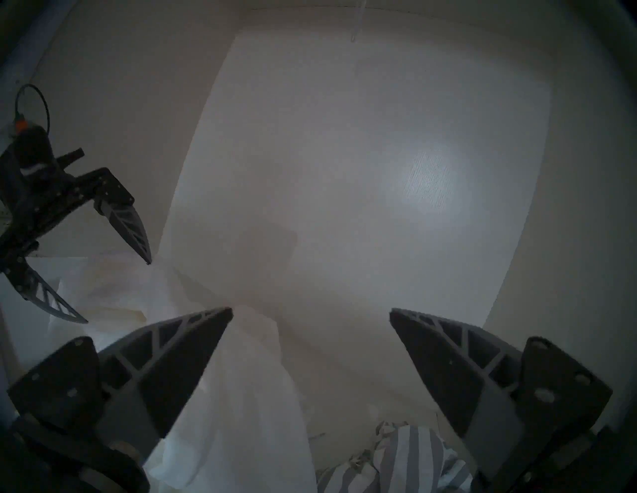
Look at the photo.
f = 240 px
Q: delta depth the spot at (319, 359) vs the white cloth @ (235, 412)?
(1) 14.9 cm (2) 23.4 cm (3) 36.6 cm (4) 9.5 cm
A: 2
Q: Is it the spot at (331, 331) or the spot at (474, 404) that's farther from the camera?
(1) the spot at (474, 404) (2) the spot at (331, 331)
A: 2
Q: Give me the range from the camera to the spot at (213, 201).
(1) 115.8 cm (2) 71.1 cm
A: 2
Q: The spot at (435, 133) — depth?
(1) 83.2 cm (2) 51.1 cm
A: 2
